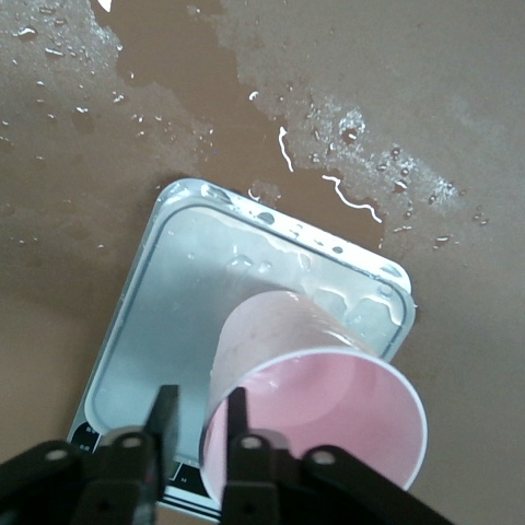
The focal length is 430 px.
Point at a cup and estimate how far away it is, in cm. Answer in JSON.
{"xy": [318, 388], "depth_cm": 21.3}
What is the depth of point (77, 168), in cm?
22.7
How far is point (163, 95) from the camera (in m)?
0.217
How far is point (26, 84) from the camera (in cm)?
21.4
